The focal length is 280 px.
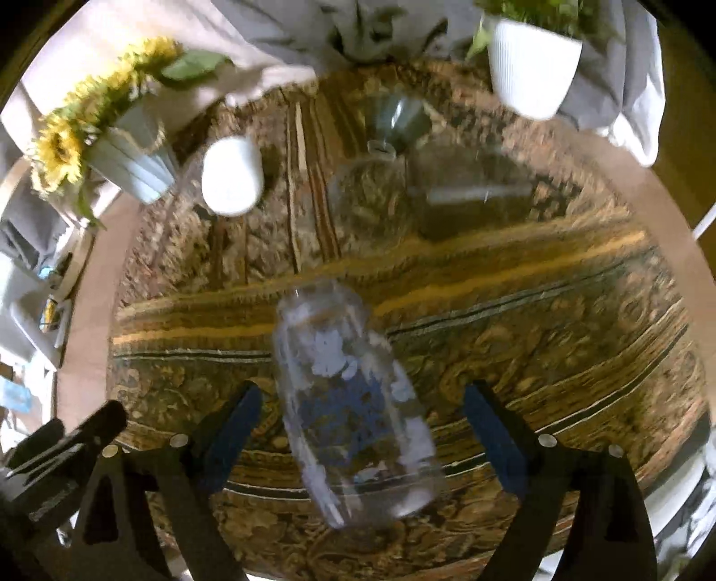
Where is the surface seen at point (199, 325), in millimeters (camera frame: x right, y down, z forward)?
(-146, 18, 219)

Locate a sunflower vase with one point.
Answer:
(129,156)

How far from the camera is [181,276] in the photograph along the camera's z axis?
247mm

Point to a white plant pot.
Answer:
(532, 67)

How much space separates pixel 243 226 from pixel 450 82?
1.303ft

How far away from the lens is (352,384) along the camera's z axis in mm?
119

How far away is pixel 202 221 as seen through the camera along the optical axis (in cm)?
27.8

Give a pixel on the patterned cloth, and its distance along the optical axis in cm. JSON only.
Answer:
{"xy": [514, 335], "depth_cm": 17.1}

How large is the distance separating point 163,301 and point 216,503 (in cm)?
20.7

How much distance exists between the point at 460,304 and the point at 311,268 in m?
0.119

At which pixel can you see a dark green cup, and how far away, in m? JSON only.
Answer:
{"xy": [398, 118], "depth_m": 0.224}

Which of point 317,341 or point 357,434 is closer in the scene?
point 357,434

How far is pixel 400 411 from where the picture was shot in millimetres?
112

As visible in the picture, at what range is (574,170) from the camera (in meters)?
0.223

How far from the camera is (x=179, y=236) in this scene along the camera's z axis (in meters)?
0.277

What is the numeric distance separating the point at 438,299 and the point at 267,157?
0.918 ft

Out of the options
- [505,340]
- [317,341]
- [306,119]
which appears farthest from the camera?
[306,119]

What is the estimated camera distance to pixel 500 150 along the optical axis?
24.8 cm

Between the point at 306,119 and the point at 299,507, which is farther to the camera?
the point at 306,119

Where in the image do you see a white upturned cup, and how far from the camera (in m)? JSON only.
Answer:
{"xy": [232, 176], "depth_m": 0.227}

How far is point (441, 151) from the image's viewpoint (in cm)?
18.2

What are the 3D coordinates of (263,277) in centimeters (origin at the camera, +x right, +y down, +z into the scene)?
(-8.4, -2.4, 22.7)
